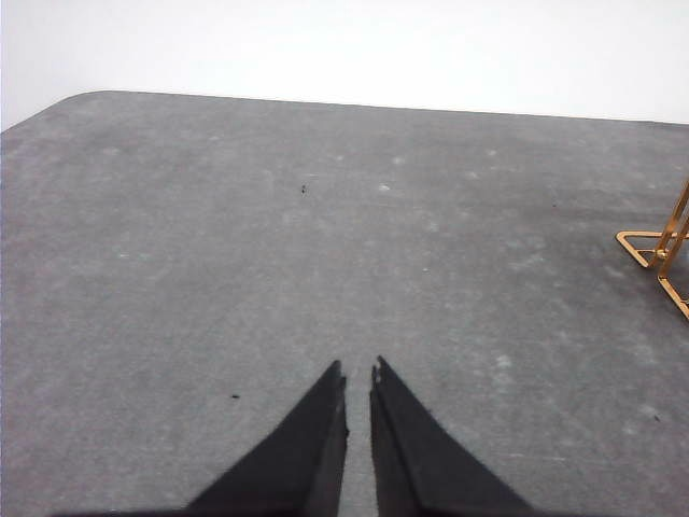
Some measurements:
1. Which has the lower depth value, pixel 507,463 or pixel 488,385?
pixel 507,463
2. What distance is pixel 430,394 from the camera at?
264 mm
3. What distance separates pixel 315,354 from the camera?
284 mm
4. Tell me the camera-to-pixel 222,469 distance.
222 mm
